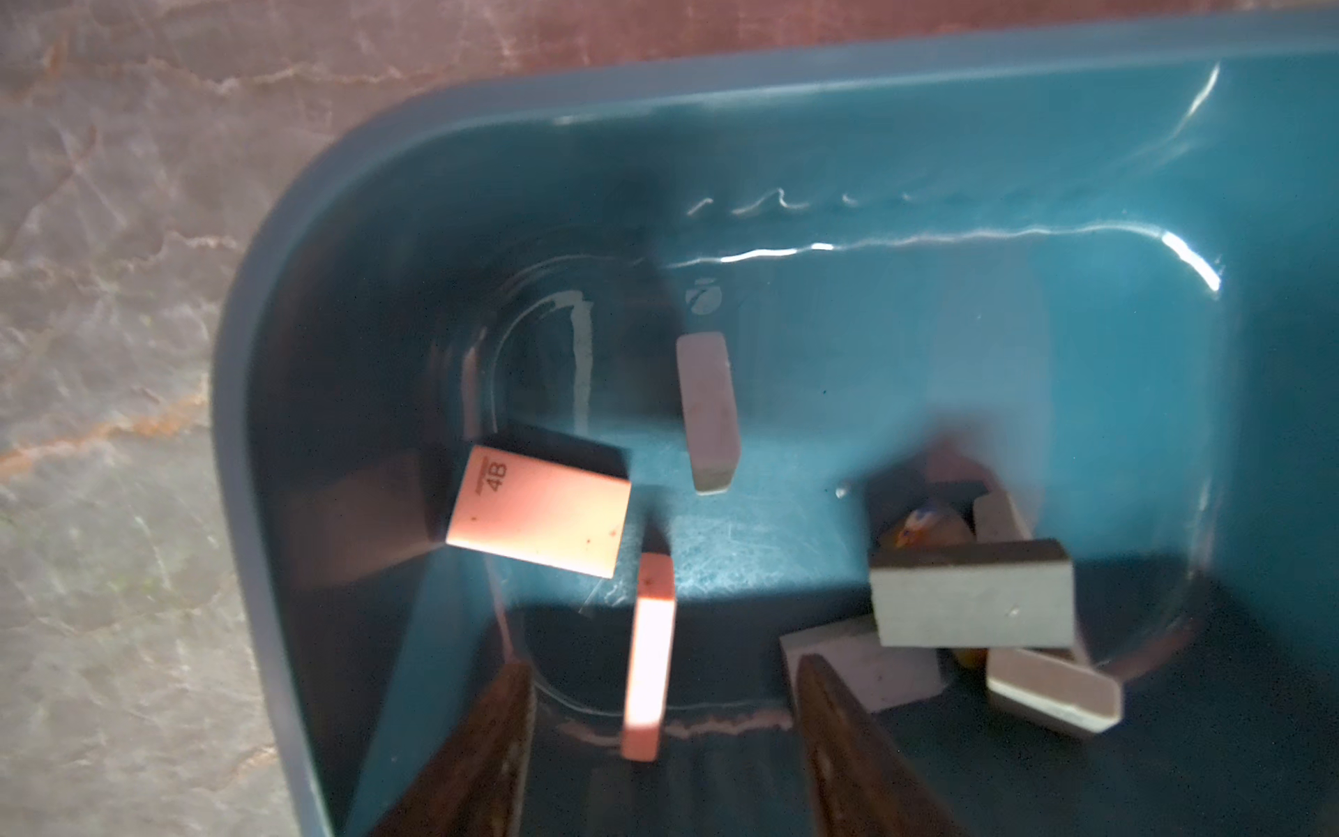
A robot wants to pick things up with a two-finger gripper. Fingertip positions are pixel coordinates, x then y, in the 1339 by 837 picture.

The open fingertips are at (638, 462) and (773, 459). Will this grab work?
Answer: Yes

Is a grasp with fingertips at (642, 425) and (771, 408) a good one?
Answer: Yes

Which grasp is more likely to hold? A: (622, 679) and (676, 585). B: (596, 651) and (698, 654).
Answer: B

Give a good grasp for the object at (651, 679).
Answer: [[593, 628], [703, 638]]

